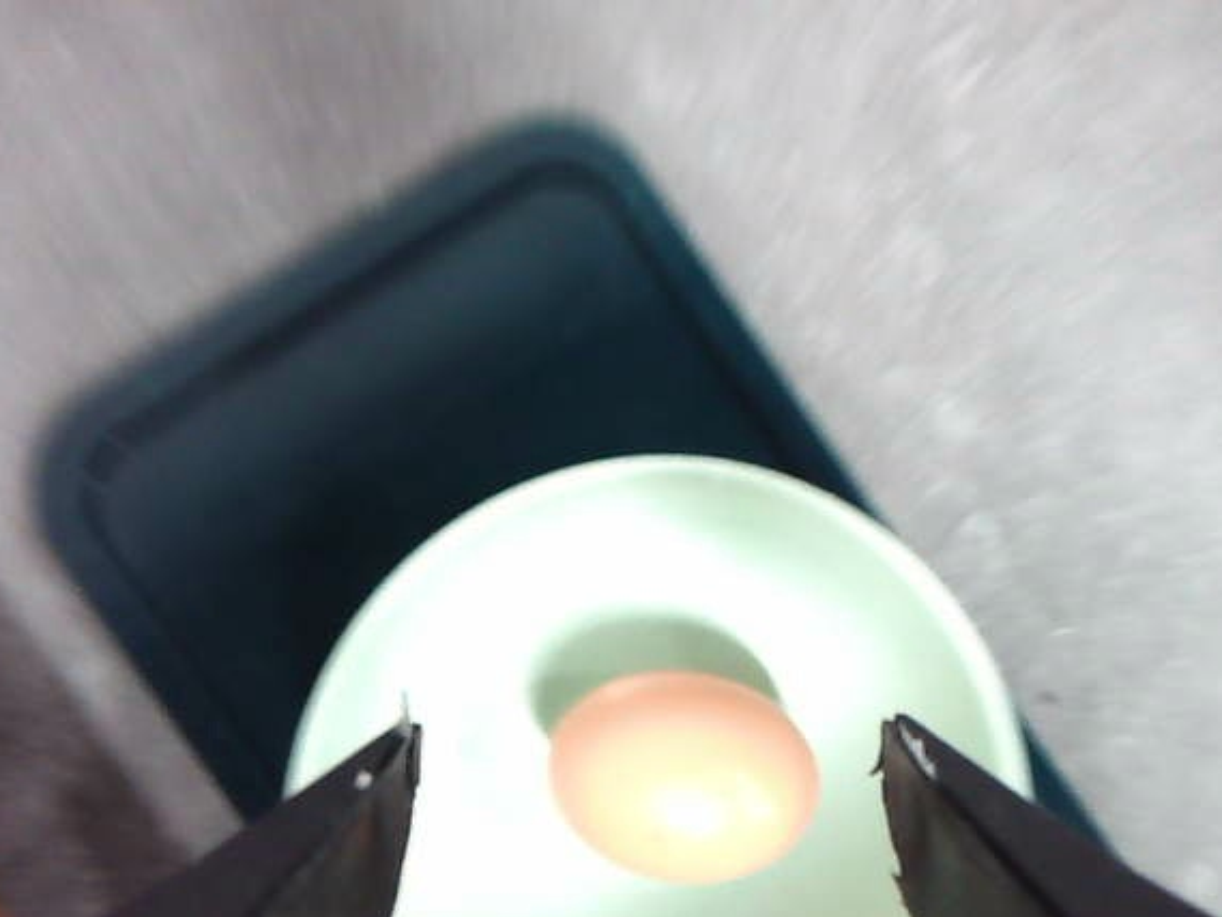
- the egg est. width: 6.1 cm
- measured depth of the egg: 21.6 cm
